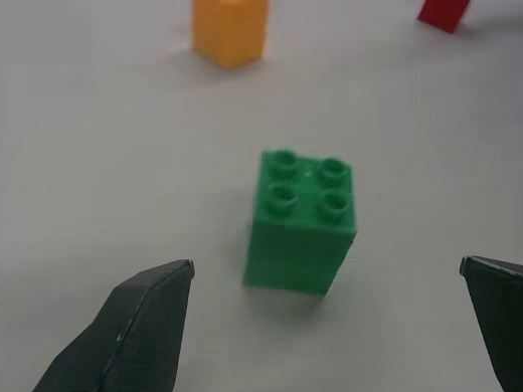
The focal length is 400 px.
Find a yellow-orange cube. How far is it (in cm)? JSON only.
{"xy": [229, 27], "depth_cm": 20.0}
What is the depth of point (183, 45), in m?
0.219
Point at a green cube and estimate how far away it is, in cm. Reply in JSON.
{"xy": [303, 231], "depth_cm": 11.5}
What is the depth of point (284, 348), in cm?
12.2
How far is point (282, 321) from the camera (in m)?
0.128
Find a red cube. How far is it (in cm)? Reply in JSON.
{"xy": [442, 14], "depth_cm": 28.2}
